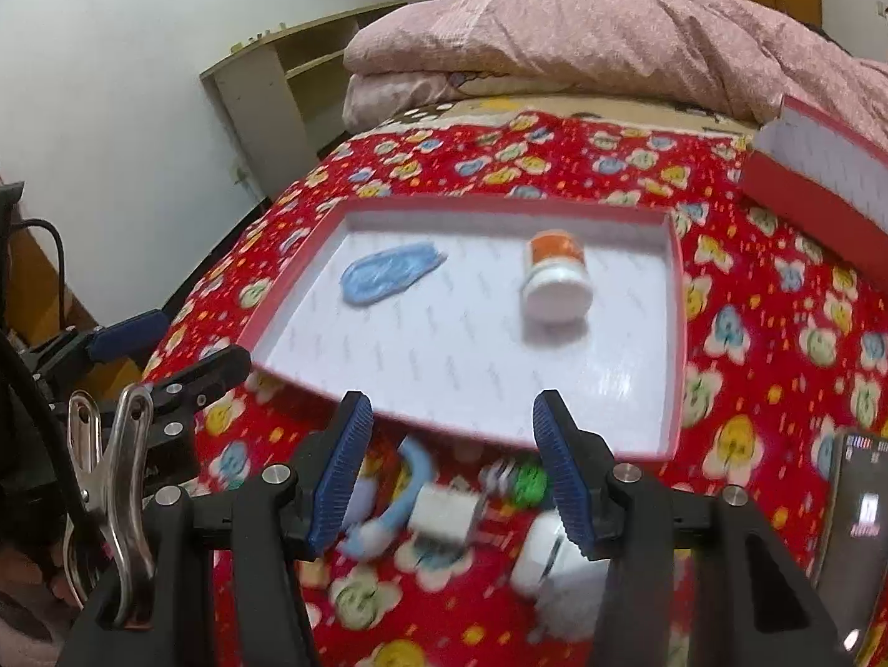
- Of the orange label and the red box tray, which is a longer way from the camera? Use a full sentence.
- In terms of distance to the camera, between the orange label and the red box tray the larger belongs to the orange label.
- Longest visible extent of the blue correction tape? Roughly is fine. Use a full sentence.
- Physically, the blue correction tape is about 82mm in length.
